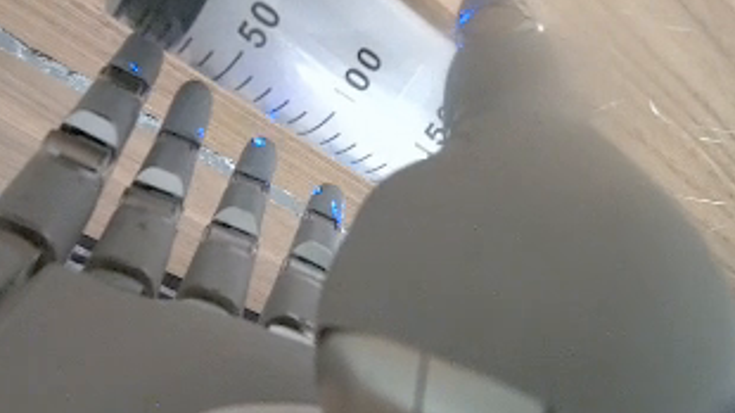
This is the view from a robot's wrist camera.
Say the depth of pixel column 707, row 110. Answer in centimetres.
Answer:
19.1 centimetres
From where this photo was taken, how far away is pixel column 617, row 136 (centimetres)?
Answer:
21.0 centimetres
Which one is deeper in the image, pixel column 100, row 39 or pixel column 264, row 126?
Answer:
pixel column 264, row 126
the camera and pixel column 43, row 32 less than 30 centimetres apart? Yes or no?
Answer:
yes
